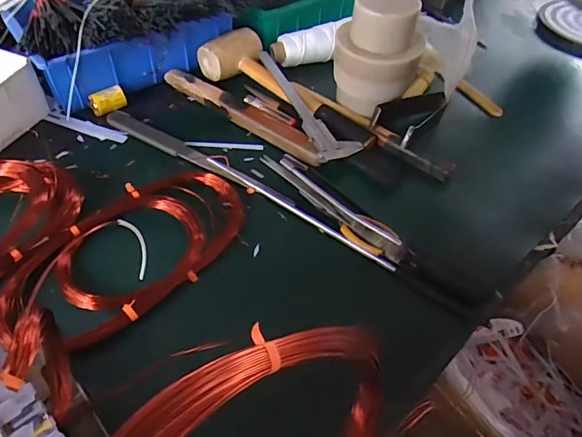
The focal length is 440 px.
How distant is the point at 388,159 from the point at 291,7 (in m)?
0.32

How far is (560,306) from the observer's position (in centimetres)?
92.0

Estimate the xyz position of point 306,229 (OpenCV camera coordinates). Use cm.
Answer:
(1.7, 1.2, 49.3)

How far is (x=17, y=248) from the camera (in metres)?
0.42

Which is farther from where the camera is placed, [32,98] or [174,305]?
[32,98]

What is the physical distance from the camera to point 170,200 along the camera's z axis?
464 mm

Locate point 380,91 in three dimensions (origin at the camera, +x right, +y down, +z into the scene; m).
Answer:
(0.114, -0.163, 0.569)

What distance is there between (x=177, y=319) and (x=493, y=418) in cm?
51.5

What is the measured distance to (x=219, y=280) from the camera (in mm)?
452

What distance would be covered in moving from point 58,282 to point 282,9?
1.717ft

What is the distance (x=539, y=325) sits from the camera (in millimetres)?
985

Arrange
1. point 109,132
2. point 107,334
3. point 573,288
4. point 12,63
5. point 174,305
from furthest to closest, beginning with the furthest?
point 573,288 > point 12,63 > point 109,132 > point 174,305 > point 107,334

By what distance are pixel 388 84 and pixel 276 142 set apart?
15.9 cm

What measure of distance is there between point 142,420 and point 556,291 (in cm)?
97.4

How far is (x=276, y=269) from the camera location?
1.540ft

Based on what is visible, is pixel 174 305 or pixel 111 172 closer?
pixel 174 305

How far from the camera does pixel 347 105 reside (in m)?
0.60

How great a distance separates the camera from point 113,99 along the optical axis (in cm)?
59.7

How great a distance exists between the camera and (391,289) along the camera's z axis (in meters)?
0.46

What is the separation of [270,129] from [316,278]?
218mm

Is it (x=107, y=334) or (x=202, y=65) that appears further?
(x=202, y=65)

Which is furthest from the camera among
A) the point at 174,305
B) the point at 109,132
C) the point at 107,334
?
the point at 109,132

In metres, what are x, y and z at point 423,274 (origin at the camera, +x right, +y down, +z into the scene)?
(0.136, 0.057, 0.461)
